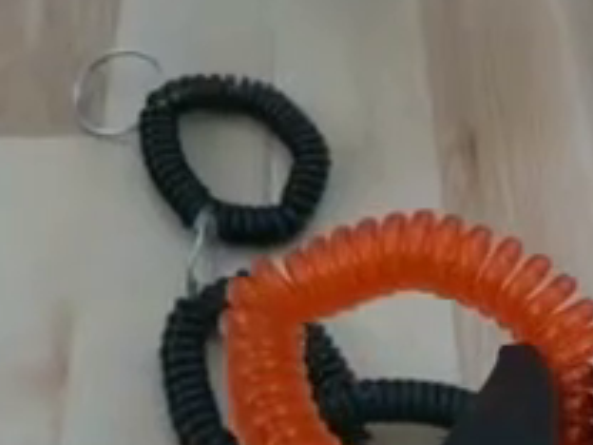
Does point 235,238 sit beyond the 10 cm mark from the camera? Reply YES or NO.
YES.
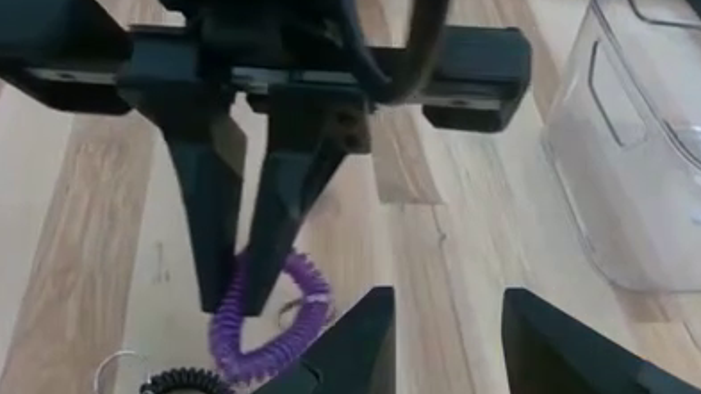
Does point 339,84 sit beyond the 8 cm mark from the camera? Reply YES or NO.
YES.
